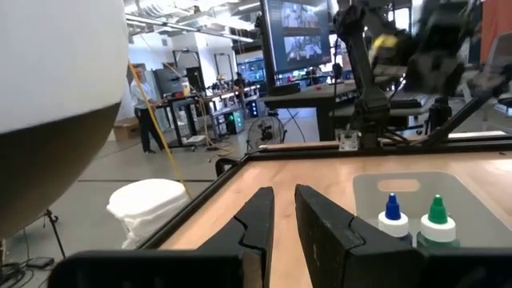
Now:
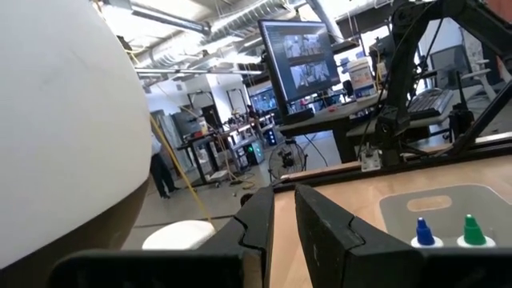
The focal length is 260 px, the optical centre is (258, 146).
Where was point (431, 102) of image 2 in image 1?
[415, 94]
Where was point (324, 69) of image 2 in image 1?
[317, 45]
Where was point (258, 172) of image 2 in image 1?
[235, 141]
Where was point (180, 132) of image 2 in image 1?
[160, 90]
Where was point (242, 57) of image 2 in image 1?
[235, 20]
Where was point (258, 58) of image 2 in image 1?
[252, 24]
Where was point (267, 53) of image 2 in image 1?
[263, 18]
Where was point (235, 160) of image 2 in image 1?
[214, 126]
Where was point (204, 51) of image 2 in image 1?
[196, 7]
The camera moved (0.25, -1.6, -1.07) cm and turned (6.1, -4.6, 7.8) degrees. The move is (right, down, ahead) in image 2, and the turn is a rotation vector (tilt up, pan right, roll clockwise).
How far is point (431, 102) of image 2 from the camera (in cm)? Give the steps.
Same point in image 1: (415, 94)
Lens distortion: small
With the camera's turn undone = (415, 94) rotated by (-6.1, 4.6, -7.8) degrees = (434, 97)
Shift in y = 97 − 102 = -5 px, too small to triangulate
Depth ≈ 94.1 cm
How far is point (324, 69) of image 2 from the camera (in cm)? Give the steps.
Same point in image 1: (317, 45)
Lens distortion: small
With the camera's turn undone = (317, 45) rotated by (-6.1, 4.6, -7.8) degrees = (324, 66)
Shift in y = 66 − 69 = -3 px, too small to triangulate
Depth ≈ 155.5 cm
